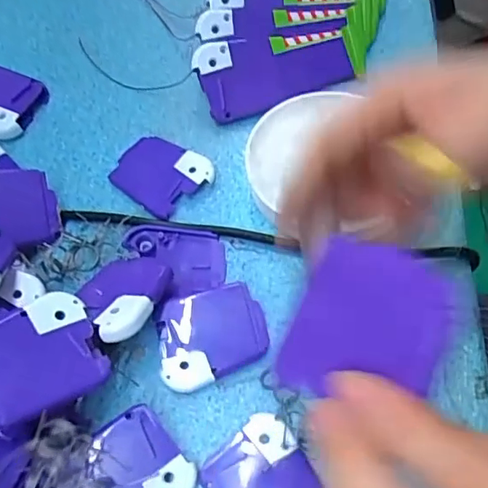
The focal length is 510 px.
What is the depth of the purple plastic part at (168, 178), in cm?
34.1
